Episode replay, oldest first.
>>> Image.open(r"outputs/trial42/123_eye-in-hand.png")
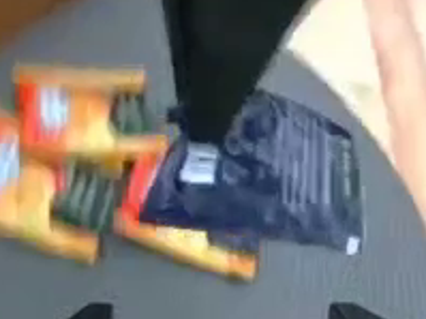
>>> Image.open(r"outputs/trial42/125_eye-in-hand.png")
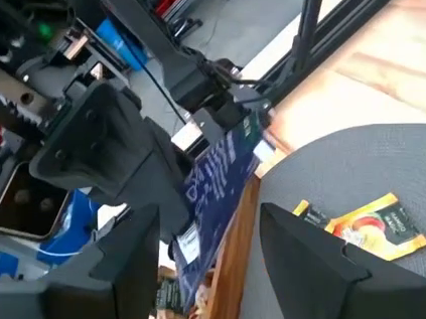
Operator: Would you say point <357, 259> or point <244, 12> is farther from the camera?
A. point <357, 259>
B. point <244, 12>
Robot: B
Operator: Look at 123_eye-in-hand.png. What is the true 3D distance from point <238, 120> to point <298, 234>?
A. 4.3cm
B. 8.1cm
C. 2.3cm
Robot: A
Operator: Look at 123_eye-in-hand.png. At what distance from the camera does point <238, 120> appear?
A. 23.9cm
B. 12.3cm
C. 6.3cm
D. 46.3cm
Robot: A
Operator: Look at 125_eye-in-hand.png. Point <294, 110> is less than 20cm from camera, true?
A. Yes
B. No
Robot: B
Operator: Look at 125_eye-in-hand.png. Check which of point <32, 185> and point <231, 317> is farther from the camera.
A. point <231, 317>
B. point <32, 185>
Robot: A
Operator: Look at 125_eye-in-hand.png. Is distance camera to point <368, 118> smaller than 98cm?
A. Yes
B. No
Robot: A
